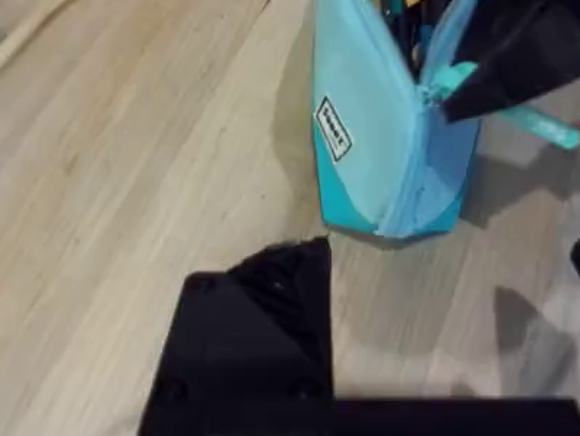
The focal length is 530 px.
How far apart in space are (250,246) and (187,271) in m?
0.04

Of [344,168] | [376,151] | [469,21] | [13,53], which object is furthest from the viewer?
[13,53]

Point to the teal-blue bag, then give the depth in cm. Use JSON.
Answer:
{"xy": [374, 149], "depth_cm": 25.5}

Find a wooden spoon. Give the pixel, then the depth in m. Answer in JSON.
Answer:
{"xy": [47, 9], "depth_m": 0.373}

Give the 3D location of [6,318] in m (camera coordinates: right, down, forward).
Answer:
(-0.150, 0.053, 0.298)

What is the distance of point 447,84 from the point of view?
206 mm

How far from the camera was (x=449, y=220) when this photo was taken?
287 millimetres

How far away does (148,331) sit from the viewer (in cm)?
29.2

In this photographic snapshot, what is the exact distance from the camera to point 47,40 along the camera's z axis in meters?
0.37

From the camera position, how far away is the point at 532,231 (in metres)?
0.30

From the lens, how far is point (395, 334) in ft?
0.94

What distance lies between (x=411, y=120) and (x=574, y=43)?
0.08m

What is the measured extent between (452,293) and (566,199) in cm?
9.4

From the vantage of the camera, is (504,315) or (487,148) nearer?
(504,315)

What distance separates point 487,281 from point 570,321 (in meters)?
0.05

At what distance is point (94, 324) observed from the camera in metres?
0.29

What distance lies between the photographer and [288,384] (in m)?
0.11

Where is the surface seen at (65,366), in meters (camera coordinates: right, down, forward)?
(-0.116, 0.077, 0.287)

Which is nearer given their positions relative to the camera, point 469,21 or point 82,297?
point 469,21
